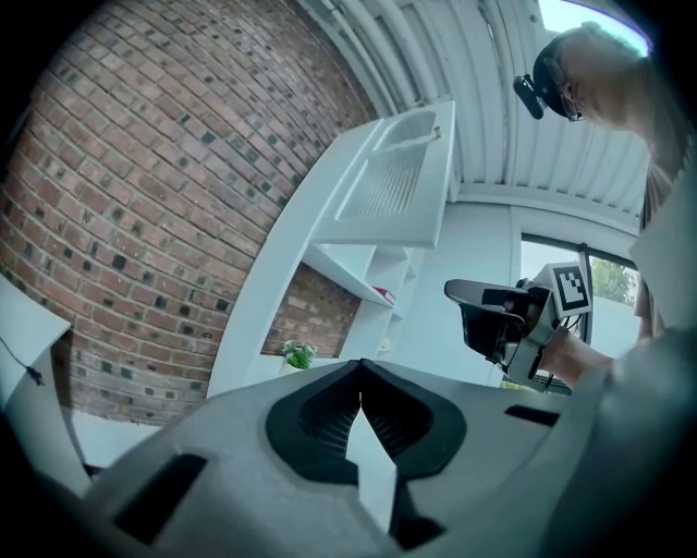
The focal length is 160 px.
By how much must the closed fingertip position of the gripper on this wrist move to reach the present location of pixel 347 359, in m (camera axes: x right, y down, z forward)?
(-0.037, 0.440, 0.844)

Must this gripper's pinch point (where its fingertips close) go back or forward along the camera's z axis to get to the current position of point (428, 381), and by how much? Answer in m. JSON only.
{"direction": "back", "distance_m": 0.035}

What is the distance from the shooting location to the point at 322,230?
1.261 feet

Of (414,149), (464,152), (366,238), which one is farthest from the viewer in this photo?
(464,152)

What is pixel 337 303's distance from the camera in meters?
1.004

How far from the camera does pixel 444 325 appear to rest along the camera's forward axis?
1.281 m

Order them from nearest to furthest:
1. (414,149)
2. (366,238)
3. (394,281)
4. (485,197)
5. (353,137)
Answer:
1. (366,238)
2. (414,149)
3. (353,137)
4. (394,281)
5. (485,197)

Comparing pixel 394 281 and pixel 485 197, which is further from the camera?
pixel 485 197

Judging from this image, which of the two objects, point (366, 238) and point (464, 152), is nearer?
point (366, 238)

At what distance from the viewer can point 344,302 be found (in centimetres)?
106.0

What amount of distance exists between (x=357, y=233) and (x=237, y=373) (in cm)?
45.8

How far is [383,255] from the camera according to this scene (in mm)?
1081

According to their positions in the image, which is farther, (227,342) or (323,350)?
(323,350)

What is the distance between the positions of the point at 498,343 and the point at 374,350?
79.1cm

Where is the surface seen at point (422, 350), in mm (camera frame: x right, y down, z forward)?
(596, 615, 1294)

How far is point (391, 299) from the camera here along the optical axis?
87.2 centimetres

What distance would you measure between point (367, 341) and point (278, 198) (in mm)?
866

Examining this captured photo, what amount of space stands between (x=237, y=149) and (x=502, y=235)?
2.054m

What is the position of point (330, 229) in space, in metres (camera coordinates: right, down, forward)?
(-0.051, -0.115, 0.370)

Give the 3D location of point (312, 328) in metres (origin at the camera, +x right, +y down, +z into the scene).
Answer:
(-0.226, 0.275, 0.877)

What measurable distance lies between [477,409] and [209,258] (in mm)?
673

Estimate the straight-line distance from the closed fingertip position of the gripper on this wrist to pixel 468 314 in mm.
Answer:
180

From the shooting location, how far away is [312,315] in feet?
2.827

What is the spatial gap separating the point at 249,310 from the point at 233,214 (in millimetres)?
345

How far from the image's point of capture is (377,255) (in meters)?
1.105

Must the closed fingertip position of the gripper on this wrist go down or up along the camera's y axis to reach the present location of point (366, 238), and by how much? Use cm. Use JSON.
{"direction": "up", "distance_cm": 12.8}

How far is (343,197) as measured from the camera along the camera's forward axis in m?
0.403
